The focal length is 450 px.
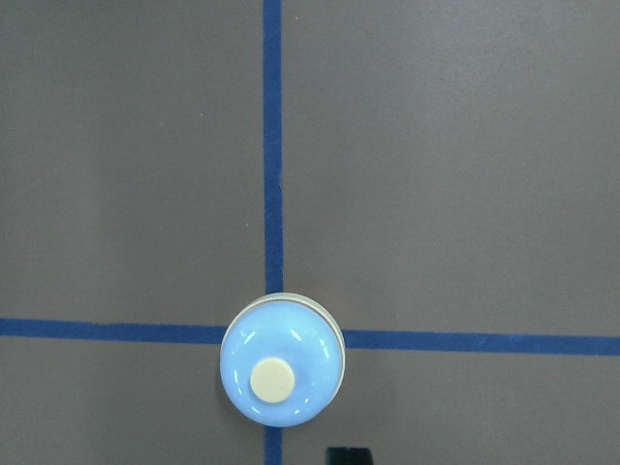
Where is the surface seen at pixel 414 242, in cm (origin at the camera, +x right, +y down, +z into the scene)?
(5.5, 0.6, 23.5)

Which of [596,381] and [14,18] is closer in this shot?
[596,381]

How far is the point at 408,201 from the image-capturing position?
9.25 inches

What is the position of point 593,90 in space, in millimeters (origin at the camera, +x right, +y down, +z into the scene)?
(145, -72, 229)

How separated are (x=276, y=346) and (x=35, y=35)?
0.22 m

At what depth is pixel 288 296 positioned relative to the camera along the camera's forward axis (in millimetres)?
231

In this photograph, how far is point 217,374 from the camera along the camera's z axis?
24.2 centimetres

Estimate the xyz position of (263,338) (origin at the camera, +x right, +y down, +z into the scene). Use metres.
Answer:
(-0.021, 0.050, 0.207)

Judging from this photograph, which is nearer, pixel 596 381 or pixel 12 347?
pixel 596 381

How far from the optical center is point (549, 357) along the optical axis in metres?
0.23

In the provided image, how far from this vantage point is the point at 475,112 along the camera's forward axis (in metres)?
0.23

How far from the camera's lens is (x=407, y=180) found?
0.771ft

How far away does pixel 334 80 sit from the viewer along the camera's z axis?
0.778ft

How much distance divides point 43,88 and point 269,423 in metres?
0.22

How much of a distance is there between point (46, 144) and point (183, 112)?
80 mm

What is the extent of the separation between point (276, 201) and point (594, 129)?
16.8 cm

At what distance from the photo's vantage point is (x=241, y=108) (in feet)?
0.79

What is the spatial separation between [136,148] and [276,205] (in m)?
0.08

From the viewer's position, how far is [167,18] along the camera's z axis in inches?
9.57

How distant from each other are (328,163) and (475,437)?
16.3 centimetres
